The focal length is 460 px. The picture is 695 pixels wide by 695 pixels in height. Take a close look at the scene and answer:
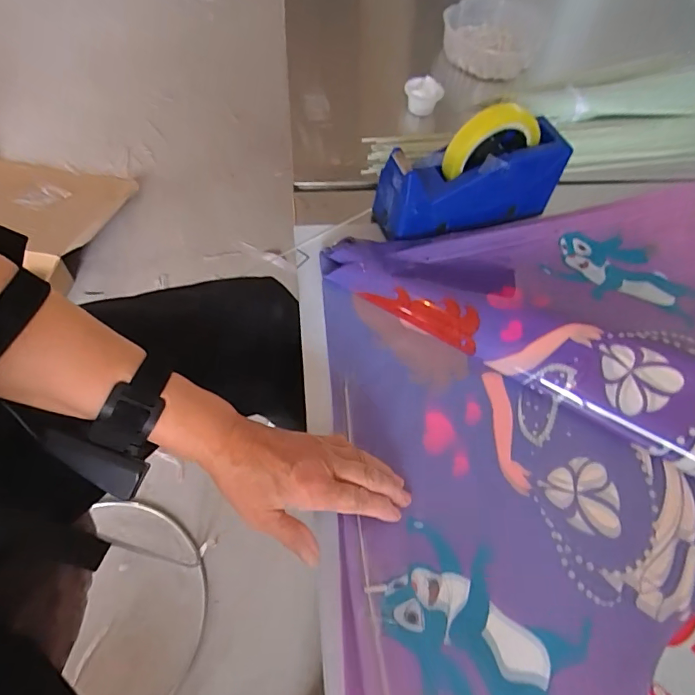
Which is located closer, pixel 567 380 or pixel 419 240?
pixel 567 380

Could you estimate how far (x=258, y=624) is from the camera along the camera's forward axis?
733 millimetres

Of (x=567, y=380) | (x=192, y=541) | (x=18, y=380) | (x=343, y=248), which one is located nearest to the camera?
(x=18, y=380)

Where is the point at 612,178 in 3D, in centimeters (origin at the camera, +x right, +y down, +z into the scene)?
(35.3, -22.5, 60.8)

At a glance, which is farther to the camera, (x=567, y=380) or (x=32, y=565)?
(x=567, y=380)

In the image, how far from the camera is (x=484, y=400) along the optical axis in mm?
438

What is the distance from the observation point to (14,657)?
32.1 cm

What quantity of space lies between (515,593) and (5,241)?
0.46 meters

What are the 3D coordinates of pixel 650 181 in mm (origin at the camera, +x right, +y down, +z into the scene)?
(408, -223, 612)

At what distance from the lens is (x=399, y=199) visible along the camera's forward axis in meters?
0.48

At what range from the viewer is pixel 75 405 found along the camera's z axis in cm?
30.3

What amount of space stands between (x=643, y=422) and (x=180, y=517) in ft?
2.34

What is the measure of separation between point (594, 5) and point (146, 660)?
1.68 m

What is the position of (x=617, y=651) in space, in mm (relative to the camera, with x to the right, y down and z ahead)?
(203, 229, 343)

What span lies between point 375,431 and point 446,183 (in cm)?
27.2

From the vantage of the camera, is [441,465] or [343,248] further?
[343,248]

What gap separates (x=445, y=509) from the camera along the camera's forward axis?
391 millimetres

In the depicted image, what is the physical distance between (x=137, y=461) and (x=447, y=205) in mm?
386

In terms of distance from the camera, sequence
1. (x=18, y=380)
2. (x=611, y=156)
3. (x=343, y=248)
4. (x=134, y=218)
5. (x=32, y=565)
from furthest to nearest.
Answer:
(x=134, y=218) → (x=611, y=156) → (x=343, y=248) → (x=32, y=565) → (x=18, y=380)

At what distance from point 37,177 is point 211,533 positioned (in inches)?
39.51

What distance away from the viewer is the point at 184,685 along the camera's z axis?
2.262 ft

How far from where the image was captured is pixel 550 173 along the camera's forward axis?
0.51 metres

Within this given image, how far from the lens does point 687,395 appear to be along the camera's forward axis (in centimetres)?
40.4
